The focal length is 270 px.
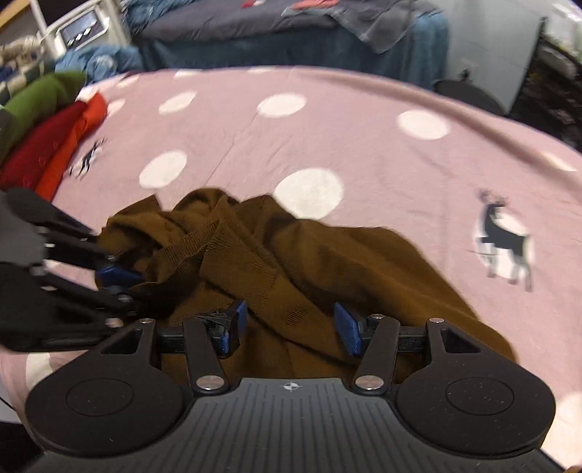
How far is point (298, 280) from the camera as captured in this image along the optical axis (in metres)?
0.177

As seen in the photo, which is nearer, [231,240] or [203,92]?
[231,240]

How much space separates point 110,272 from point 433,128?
1.302ft

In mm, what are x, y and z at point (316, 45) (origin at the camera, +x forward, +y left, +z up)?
(659, -63, 598)

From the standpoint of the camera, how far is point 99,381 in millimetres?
48

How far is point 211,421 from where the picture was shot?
0.144ft

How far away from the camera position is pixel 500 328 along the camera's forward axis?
0.177m

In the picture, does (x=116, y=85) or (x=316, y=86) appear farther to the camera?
(x=116, y=85)

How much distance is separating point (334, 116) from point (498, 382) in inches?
14.60

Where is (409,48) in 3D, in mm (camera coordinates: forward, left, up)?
(597, -337, 576)

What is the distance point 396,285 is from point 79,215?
1.399 ft

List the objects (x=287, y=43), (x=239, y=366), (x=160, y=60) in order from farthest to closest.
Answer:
(x=160, y=60), (x=287, y=43), (x=239, y=366)

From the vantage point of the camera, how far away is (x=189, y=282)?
184 mm

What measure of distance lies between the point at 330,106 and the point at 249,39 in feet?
2.351

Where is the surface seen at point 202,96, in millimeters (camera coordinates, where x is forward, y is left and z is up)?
(425, 171, 268)

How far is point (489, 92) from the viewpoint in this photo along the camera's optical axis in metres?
0.910

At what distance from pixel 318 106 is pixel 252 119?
0.099 metres

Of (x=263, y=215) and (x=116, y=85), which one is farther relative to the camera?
(x=116, y=85)

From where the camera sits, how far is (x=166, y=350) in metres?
0.084

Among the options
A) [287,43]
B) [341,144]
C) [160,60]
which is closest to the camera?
[341,144]

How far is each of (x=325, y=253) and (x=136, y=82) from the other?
720mm

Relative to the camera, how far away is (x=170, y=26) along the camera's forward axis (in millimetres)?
955

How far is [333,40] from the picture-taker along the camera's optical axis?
61.9cm
